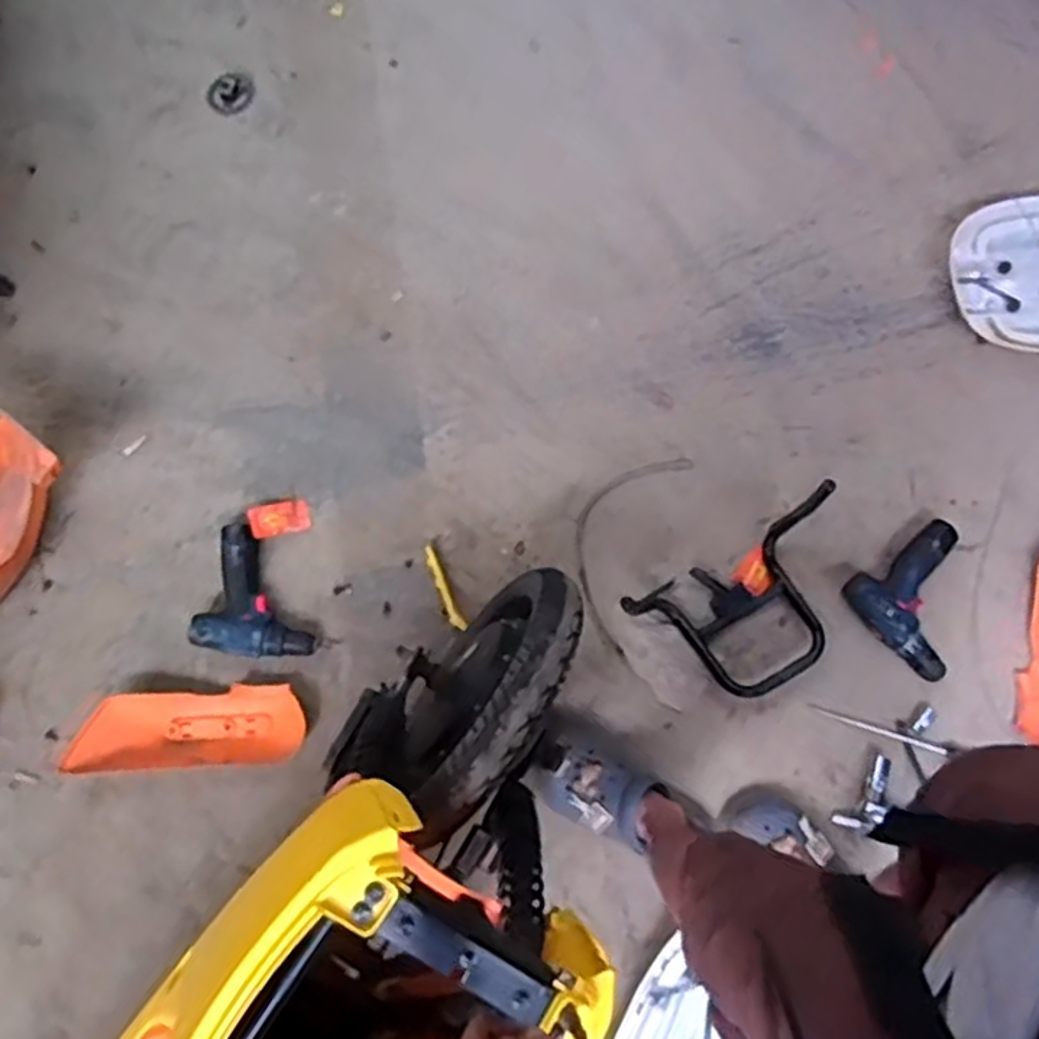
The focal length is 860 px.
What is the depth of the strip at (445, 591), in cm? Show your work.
Opposite edges: (425, 545), (462, 631)
True size ≈ 13.9 cm
Size in pixels = √((462 − 425)² + (631 − 545)²) = 94 px
Depth = focal length × true size ÷ size in pixels = 860 × 13.9 ÷ 94 = 127.2 cm
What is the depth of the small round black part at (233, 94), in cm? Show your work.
Opposite edges: (205, 93), (255, 93)
True size ≈ 8.4 cm
Size in pixels = 255 − 205 = 50 px
Depth = focal length × true size ÷ size in pixels = 860 × 8.4 ÷ 50 = 144.5 cm
